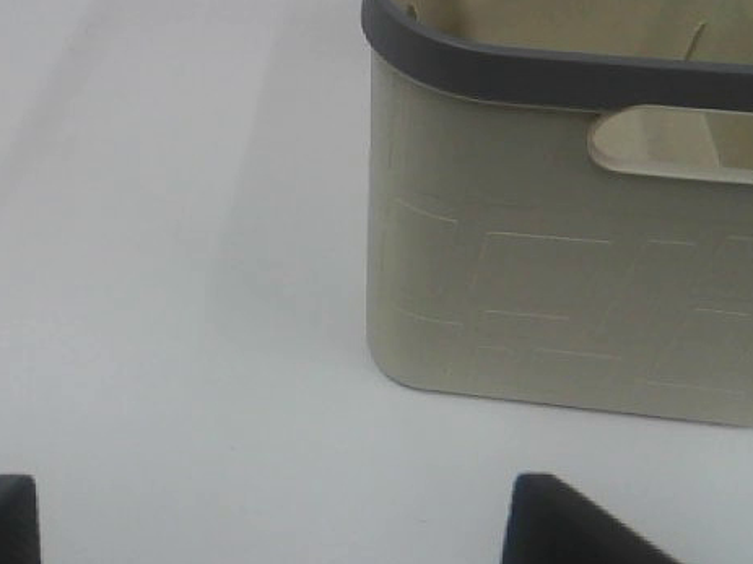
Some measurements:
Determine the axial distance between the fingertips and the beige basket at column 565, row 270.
0.215 m.
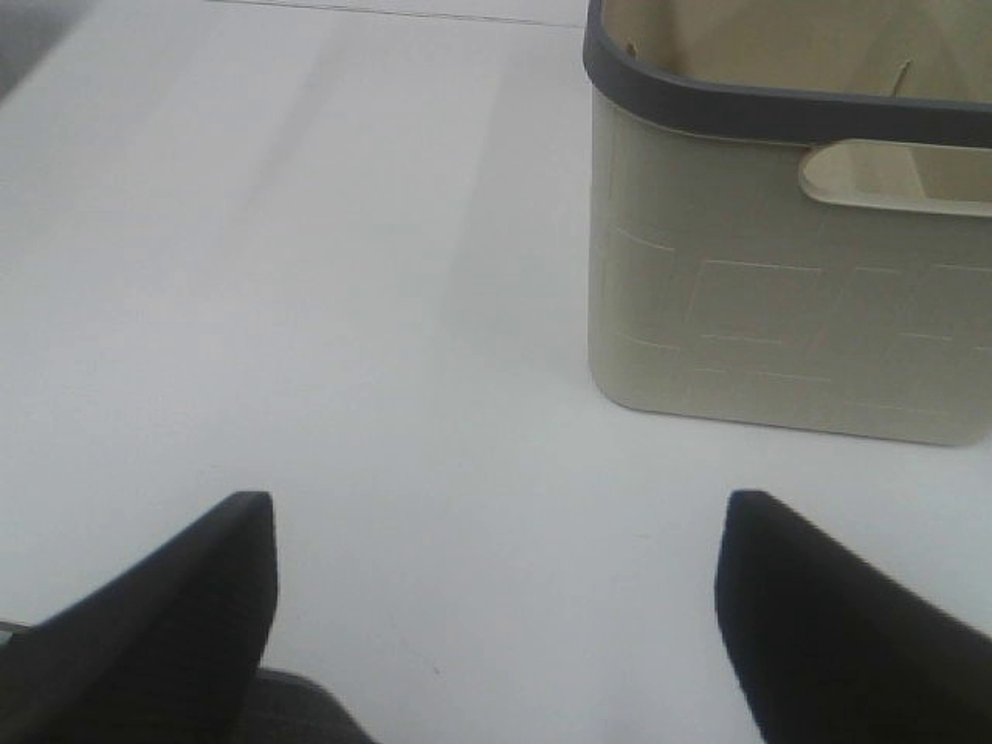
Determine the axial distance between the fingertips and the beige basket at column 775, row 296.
0.215 m.
